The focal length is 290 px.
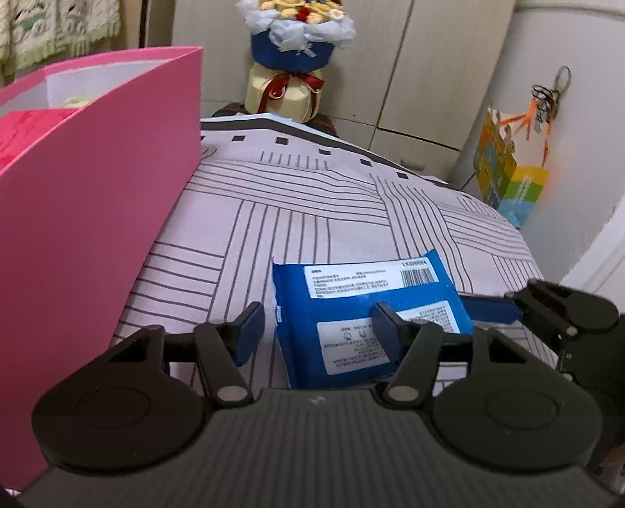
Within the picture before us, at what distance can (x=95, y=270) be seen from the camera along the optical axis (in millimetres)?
106

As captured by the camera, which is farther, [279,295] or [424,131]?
[424,131]

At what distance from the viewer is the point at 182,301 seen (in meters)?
0.159

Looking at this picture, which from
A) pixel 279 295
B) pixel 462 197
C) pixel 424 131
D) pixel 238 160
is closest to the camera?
pixel 279 295

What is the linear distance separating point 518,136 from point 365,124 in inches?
20.08

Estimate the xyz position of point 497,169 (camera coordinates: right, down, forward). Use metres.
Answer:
(0.432, -0.171, 0.582)

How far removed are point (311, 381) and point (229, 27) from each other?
91.0 cm

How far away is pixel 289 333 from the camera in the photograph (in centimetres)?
14.8

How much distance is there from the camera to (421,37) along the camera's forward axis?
68.4 cm

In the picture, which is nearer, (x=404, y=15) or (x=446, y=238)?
(x=446, y=238)

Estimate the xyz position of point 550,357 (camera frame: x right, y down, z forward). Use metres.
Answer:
(0.206, 0.102, 0.176)

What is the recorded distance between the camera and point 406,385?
6.2 centimetres

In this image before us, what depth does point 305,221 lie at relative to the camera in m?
0.230

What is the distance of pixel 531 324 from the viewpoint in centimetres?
14.4

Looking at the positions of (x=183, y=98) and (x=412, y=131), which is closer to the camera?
(x=183, y=98)

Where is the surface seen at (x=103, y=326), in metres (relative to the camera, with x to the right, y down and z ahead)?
(-0.108, 0.044, 0.115)

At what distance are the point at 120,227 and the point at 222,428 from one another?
124 mm

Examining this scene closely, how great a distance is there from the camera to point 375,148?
0.962 m

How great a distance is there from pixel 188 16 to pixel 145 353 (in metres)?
0.950

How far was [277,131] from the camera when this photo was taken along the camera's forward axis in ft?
1.154

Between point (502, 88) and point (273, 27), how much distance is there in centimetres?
75.7

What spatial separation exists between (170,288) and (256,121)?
0.925ft

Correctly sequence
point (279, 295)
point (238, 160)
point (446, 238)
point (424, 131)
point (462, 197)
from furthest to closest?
1. point (424, 131)
2. point (462, 197)
3. point (238, 160)
4. point (446, 238)
5. point (279, 295)
